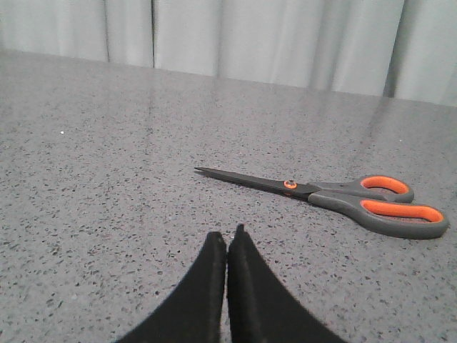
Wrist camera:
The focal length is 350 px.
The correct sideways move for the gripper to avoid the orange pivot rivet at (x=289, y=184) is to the left.
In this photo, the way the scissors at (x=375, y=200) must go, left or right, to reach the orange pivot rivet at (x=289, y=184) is left.
